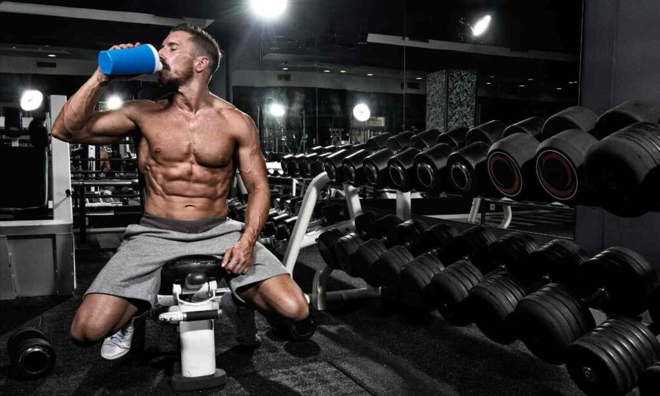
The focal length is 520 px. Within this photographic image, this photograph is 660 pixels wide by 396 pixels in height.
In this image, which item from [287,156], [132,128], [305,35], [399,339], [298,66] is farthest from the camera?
[298,66]

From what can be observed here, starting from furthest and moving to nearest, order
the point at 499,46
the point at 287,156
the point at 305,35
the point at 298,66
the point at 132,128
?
the point at 298,66
the point at 305,35
the point at 287,156
the point at 499,46
the point at 132,128

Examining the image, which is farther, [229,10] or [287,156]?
[229,10]

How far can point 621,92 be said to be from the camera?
1959 millimetres

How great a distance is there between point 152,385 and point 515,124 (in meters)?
1.63

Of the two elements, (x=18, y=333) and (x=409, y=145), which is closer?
(x=18, y=333)

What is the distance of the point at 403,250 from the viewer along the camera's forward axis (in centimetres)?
241

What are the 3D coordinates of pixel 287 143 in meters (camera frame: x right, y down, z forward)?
(-0.56, -0.71, 6.78)

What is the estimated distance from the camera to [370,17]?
5461mm

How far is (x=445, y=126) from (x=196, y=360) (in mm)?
2385

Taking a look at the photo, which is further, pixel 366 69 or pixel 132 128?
pixel 366 69

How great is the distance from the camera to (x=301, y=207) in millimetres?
2803

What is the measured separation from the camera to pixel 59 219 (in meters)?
3.33

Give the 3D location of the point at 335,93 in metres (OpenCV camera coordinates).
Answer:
(0.06, -1.19, 5.96)

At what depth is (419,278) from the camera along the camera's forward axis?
2125 mm

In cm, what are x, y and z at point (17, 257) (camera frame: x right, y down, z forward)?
(-194, 37, 322)

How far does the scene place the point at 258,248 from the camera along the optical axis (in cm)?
192

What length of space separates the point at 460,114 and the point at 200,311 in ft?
7.58

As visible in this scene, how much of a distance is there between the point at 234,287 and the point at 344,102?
4259 mm

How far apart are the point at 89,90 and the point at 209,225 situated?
609 millimetres

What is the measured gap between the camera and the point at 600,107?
81.3 inches

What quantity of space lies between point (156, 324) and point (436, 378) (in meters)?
1.50

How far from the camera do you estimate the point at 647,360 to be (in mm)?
1349
